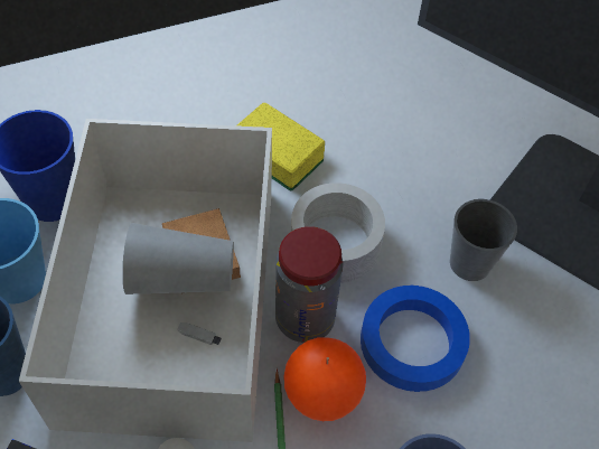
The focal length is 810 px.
[request] distance camera the jar seen at 307,283
In centimetres, please.
[reply] 75.0 cm.
[request] Camera distance of the plug seen at 198,334, in centimetres?
[reply] 84.5 cm.
[request] If you measured straight from the plug seen at 198,334 to the cup seen at 33,152 with a ruler, what would you get, in centimetres?
[reply] 29.1 cm.
[request] Depth reading at the cup seen at 33,152, in centimetres?
[reply] 91.9 cm.
